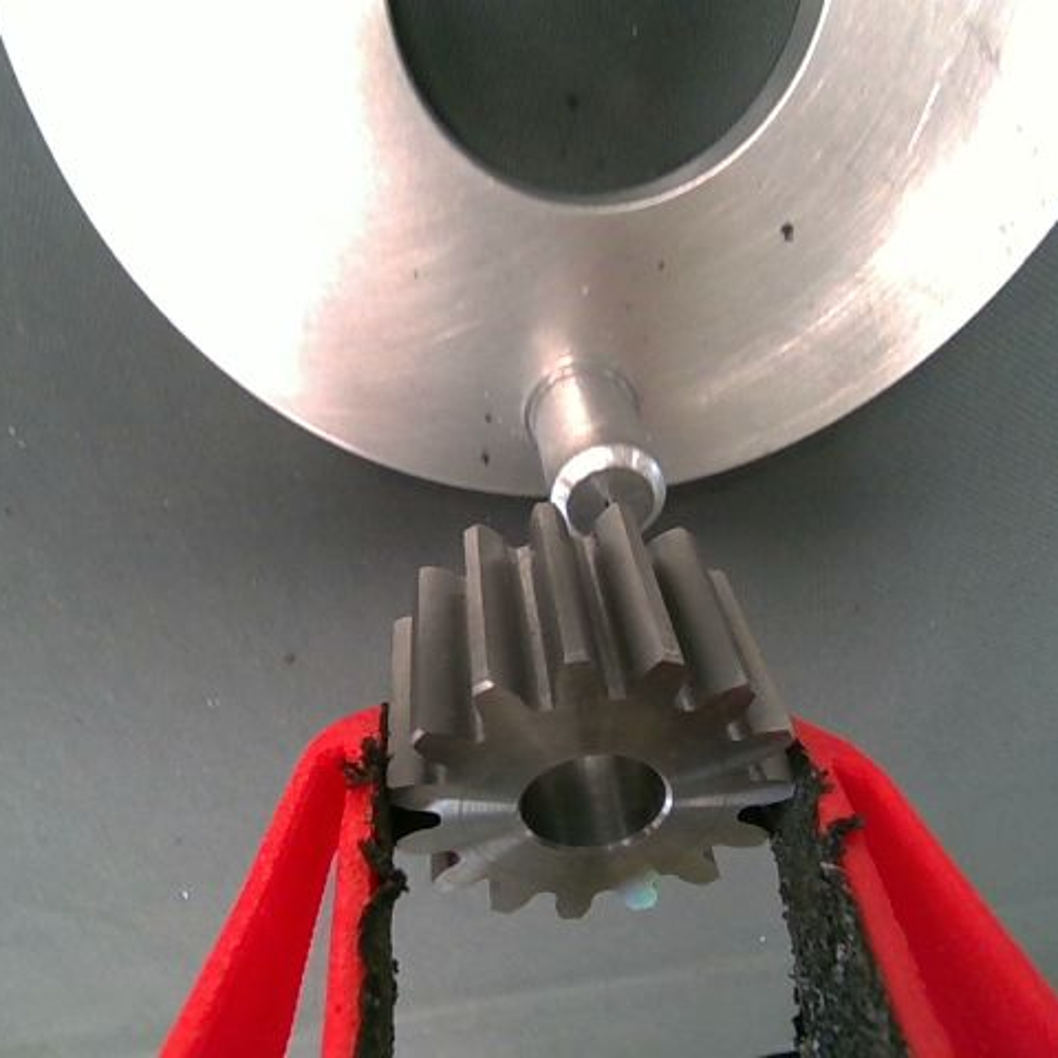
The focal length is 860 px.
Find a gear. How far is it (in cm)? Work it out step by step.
Location: (589, 721)
Edge pixels: (390, 705), (787, 717)
Apparent size = √((787 − 390)² + (717 − 705)²) = 397 px
Real size ≈ 3.9 cm
Depth = focal length × real size / apparent size = 860 × 3.9 / 397 = 8.4 cm
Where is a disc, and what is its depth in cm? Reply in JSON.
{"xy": [256, 155], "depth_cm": 10.5}
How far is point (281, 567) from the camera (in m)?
0.145
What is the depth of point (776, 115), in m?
0.105
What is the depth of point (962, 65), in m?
0.103
